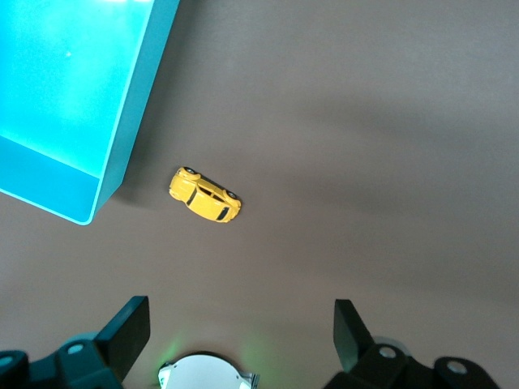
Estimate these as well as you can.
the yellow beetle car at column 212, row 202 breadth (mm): 50
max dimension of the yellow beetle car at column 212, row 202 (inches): 4.1
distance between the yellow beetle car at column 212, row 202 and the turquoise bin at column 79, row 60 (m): 0.249
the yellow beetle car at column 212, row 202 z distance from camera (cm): 44.1
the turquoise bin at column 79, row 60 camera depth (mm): 401
